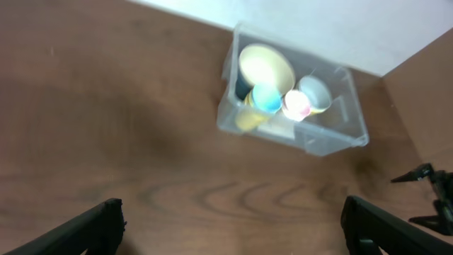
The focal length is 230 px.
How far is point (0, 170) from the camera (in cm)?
37.4
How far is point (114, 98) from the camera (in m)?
0.509
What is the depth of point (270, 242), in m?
0.499
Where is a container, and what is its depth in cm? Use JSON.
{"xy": [312, 133], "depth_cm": 55.1}
